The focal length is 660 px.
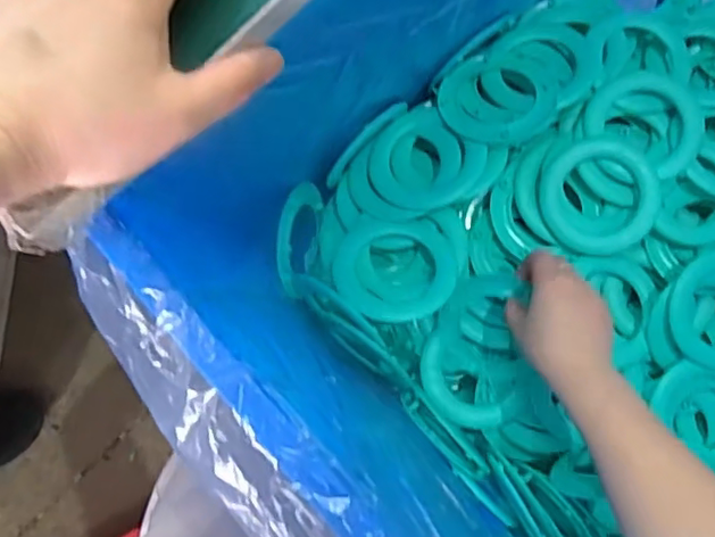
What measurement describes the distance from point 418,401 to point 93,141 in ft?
1.328

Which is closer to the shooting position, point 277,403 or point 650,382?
point 277,403

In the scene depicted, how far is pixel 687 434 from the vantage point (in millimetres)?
596

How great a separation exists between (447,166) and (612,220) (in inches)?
6.40

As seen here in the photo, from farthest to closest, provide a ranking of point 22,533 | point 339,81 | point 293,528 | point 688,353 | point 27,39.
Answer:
point 22,533 > point 688,353 > point 339,81 > point 293,528 > point 27,39

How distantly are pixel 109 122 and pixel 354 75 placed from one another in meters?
0.269

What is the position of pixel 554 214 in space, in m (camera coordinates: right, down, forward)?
(0.183, -0.050, 0.599)

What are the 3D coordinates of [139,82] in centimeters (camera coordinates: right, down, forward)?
(-7.7, -6.6, 23.9)

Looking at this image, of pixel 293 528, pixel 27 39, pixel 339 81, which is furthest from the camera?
pixel 339 81

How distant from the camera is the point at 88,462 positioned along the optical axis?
100.7 cm

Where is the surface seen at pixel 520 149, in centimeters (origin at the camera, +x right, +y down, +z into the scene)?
(15.3, -11.1, 60.9)

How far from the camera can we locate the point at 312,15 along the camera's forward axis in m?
0.346

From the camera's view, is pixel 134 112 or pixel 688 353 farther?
pixel 688 353

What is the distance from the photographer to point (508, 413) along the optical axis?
586 mm

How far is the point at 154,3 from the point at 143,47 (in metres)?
0.016

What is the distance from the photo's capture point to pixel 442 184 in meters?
0.595

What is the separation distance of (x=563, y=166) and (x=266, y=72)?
15.36 inches

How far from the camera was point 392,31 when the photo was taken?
457 millimetres

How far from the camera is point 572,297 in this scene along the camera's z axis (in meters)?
0.468

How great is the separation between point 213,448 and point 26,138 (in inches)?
6.34

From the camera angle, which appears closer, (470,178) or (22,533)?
(470,178)

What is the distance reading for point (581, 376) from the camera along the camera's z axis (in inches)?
16.97

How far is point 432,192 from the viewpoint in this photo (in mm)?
599
